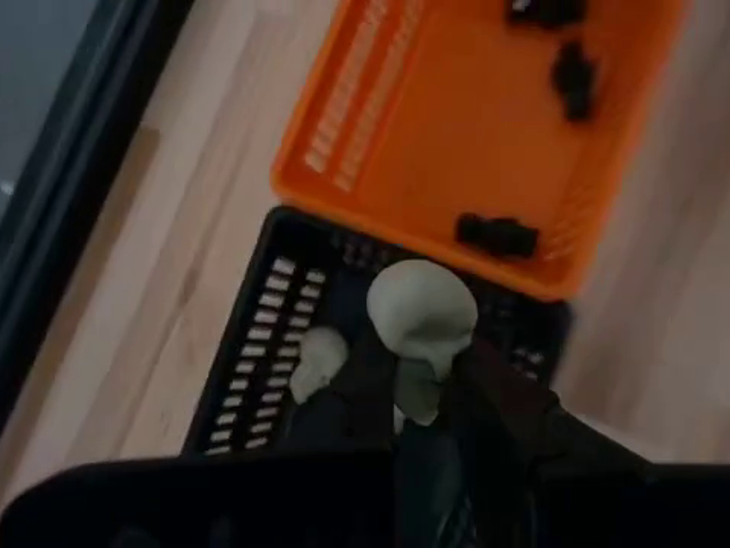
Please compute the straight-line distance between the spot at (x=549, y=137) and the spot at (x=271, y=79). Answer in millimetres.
roughly 140 millimetres
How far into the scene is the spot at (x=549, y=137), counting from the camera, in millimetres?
roughly 210 millimetres
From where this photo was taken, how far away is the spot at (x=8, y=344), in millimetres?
roughly 260 millimetres
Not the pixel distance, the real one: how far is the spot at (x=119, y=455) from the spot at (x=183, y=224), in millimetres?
roughly 119 millimetres
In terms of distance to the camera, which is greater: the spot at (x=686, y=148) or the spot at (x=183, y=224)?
the spot at (x=183, y=224)
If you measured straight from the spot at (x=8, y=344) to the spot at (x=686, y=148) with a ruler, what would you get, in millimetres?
roughly 332 millimetres
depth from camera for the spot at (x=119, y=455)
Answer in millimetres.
roughly 252 millimetres
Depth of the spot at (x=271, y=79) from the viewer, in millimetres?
roughly 253 millimetres
